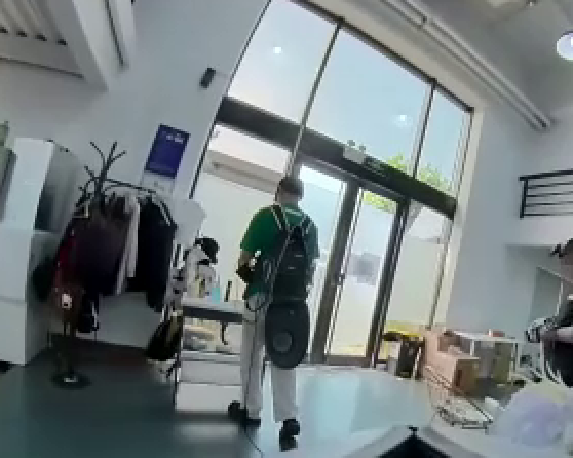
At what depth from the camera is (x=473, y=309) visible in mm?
3876

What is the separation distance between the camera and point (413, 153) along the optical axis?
408.0cm

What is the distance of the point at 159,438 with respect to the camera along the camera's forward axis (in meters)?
1.718

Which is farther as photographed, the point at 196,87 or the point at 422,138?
the point at 422,138

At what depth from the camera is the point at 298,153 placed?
3.673 m

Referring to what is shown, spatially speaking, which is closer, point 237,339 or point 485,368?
point 237,339

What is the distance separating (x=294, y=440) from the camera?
6.099 feet

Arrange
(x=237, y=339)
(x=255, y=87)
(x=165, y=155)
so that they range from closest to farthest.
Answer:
(x=237, y=339), (x=165, y=155), (x=255, y=87)

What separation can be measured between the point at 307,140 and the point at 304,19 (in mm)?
1646

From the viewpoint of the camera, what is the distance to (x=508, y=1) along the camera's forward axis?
295.3cm

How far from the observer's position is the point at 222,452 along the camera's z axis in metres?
1.673

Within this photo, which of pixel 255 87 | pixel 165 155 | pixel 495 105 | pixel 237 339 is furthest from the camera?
pixel 495 105

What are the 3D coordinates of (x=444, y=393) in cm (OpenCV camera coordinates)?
(174.6, 194.8, 299.2)

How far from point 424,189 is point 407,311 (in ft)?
5.716

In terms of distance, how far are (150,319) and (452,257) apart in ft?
12.321

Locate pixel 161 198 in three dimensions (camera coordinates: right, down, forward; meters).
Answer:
(-1.101, -0.278, 2.891)

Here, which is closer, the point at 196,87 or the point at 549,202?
the point at 196,87

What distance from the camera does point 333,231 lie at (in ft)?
12.418

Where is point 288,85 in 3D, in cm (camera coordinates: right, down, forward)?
(-4.6, -167.7, 368.3)

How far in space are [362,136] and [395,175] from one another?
0.667m

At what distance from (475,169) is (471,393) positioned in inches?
127.42

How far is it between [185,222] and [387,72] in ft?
10.647

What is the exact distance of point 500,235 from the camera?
13.402 feet
